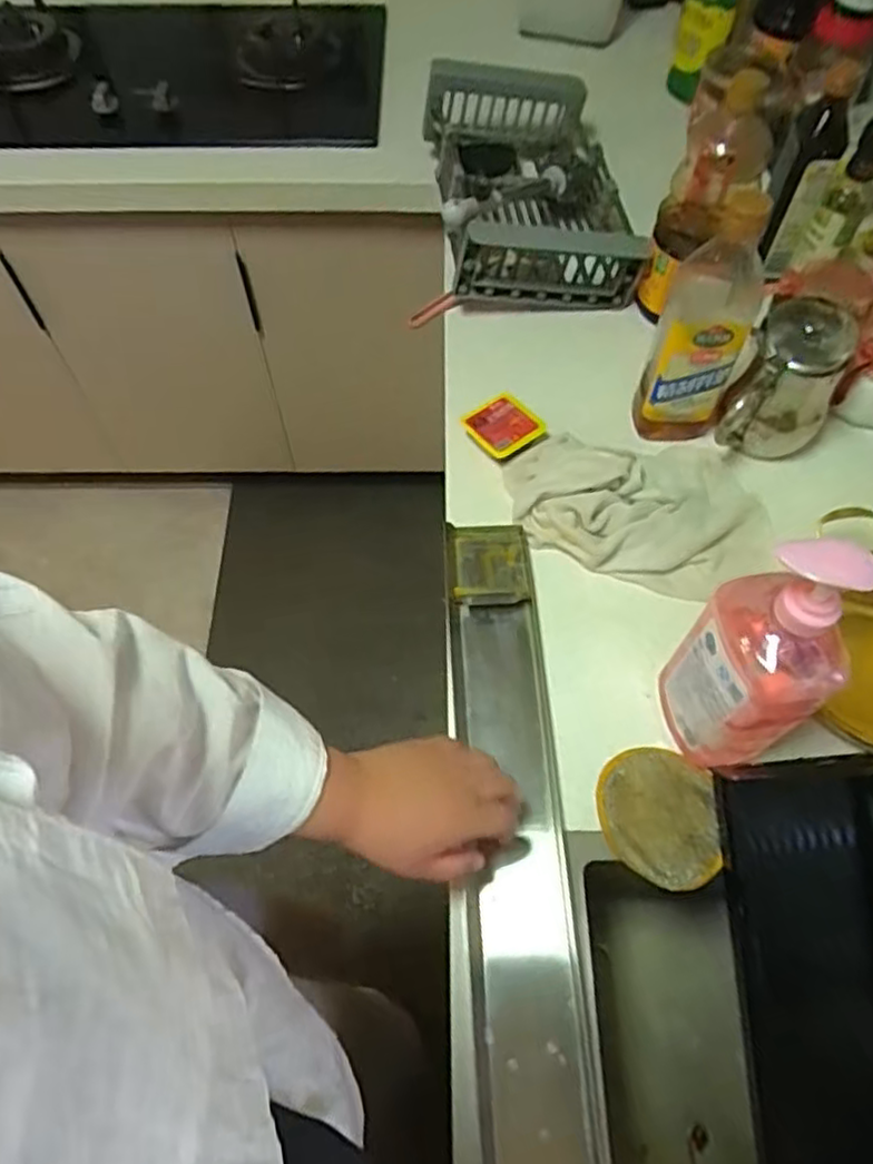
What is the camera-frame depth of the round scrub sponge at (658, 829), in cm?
59.9
